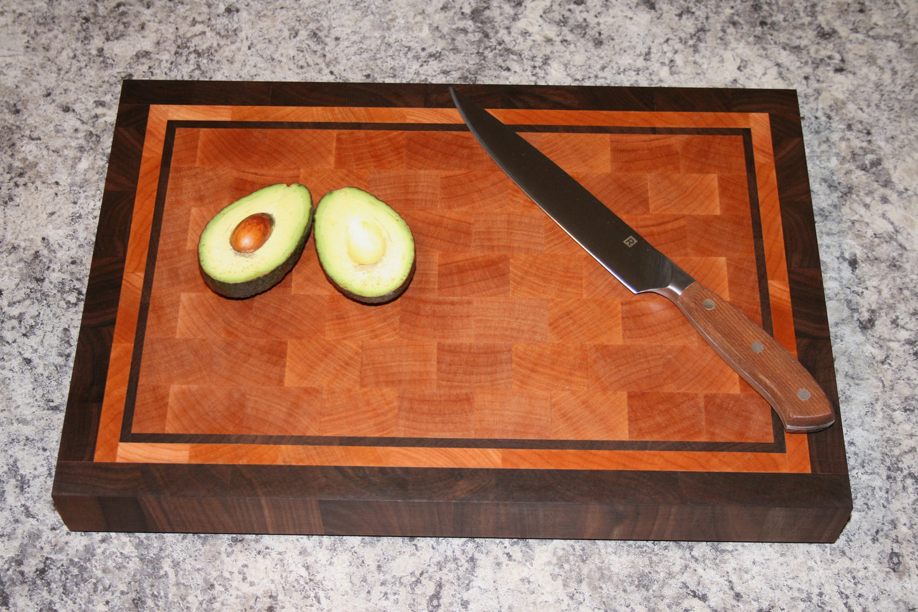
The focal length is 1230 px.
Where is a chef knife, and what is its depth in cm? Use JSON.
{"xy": [654, 272], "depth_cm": 74.3}
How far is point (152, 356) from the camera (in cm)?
73.3
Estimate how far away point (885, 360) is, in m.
0.79
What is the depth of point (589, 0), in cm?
91.0
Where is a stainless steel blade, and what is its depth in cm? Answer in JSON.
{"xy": [575, 207], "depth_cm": 76.1}
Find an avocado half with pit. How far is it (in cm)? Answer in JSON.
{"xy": [255, 240], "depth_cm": 71.0}
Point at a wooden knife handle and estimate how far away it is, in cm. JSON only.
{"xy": [758, 360], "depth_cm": 71.5}
